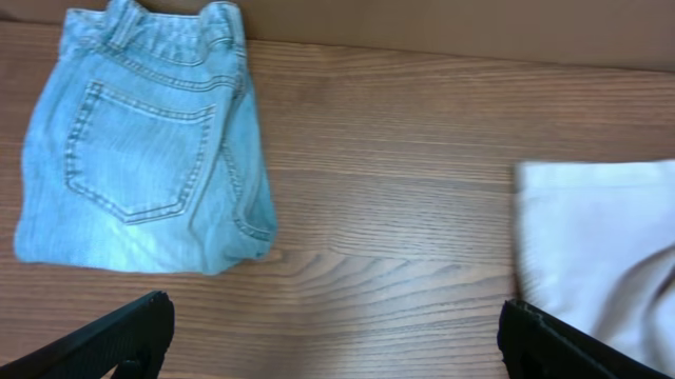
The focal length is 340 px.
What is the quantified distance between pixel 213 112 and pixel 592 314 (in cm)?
43.0

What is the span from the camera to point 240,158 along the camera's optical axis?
0.337m

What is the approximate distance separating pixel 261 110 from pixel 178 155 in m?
0.115

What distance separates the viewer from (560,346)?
0.230 ft

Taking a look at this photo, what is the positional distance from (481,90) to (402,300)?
0.266 m

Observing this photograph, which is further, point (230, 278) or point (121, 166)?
point (230, 278)

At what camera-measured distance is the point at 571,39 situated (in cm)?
37.8

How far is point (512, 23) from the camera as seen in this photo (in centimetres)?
35.8

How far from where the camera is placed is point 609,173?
1.277ft

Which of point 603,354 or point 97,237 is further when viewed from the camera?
point 97,237

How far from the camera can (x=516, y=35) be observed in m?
0.377

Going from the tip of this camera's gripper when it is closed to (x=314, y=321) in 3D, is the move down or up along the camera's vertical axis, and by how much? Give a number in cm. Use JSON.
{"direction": "down", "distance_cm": 9.6}

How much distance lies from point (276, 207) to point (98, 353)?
0.303 m

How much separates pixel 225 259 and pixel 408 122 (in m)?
0.249

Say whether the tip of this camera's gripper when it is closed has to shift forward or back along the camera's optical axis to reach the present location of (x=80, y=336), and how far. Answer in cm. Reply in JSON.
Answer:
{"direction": "back", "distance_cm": 2.8}

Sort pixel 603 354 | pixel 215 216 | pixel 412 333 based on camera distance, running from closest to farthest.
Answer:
pixel 603 354, pixel 215 216, pixel 412 333

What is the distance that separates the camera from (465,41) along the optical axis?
1.290 ft

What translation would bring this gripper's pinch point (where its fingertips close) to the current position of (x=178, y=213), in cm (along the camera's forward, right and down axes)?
(21.0, -14.2, -1.4)

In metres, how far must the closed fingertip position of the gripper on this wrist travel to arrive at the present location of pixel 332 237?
0.267

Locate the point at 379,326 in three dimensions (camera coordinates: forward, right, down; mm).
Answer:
(340, 40, 136)

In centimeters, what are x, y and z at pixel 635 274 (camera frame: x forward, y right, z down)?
(36.0, 31.5, 8.9)

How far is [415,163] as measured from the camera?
0.386 metres

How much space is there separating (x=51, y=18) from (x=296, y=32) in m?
0.297

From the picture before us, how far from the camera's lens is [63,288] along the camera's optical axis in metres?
0.341

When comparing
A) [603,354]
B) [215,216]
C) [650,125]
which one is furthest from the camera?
[650,125]

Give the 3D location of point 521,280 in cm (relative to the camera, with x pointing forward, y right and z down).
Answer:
(35.5, 19.1, 9.4)
